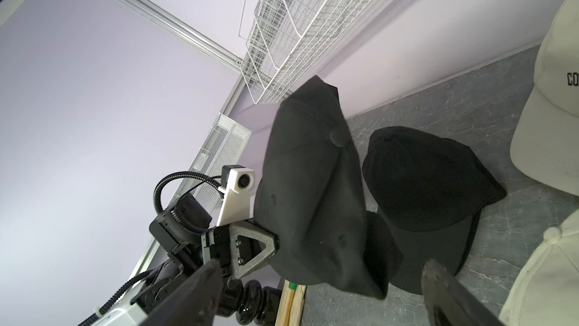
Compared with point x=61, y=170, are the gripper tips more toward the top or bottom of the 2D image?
bottom
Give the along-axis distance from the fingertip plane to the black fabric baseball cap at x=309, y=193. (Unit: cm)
7
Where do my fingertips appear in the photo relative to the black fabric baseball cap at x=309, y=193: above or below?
below
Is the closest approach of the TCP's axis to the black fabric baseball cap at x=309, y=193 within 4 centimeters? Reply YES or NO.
YES
